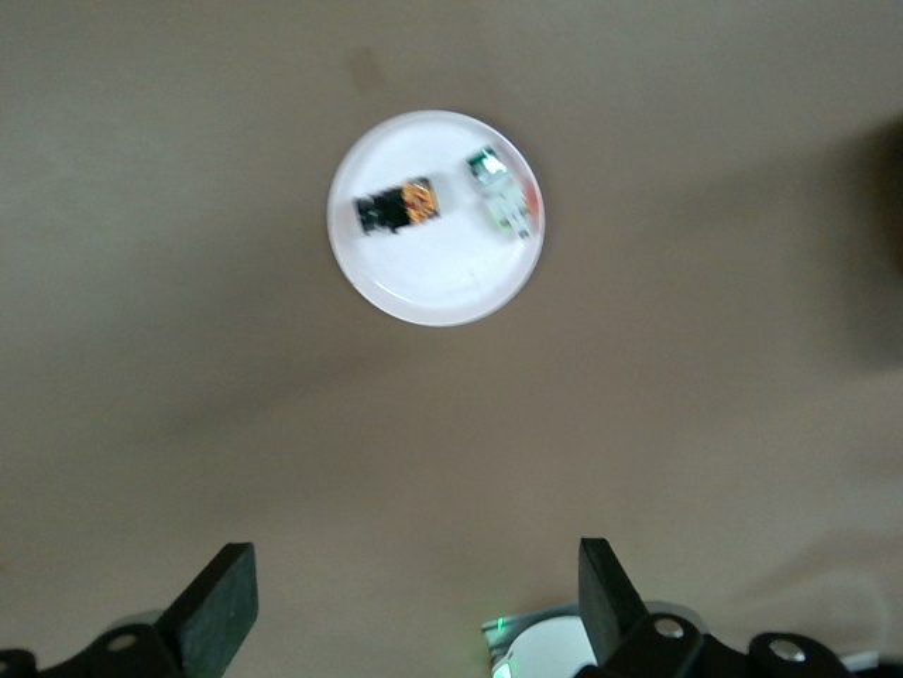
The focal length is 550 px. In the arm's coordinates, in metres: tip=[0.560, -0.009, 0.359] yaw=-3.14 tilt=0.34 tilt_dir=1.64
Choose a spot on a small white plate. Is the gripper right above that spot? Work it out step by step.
Small white plate: at (449, 269)
Going straight down, the gripper lands at: (432, 246)
Offset right in the picture ≈ 0.014 m
Offset up in the picture ≈ -0.021 m
Picture right, in the arm's axes = (cos(yaw), sin(yaw)) = (cos(-3.14), sin(-3.14)) = (-1.000, -0.002)
Picture up, in the arm's axes = (-sin(yaw), cos(yaw)) = (0.002, -1.000)
Move = offset right × picture right + offset up × picture up = 0.014 × (-1.000, -0.002) + (-0.021) × (0.002, -1.000) = (-0.014, 0.021) m
Goal = tip + move = (0.560, -0.009) + (-0.014, 0.021) = (0.546, 0.012) m
Length of the move = √((-0.014)² + 0.021²) = 0.025 m
Lined up (within 0.02 m)? 0.025 ≥ 0.02, so no
